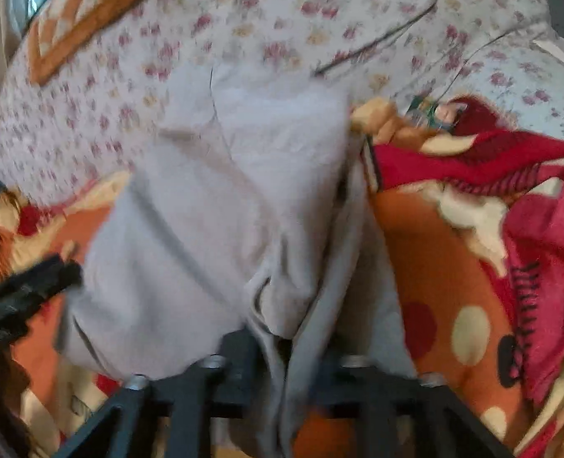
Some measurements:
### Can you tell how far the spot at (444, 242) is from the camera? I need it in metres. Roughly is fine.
0.16 metres

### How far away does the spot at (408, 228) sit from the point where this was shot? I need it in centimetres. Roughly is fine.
17 centimetres

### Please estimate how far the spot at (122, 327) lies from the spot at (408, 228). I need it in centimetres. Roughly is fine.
20 centimetres

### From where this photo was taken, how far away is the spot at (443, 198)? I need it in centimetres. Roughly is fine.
18 centimetres

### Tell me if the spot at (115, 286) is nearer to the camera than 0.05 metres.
No

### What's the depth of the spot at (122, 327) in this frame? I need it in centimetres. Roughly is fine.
11 centimetres

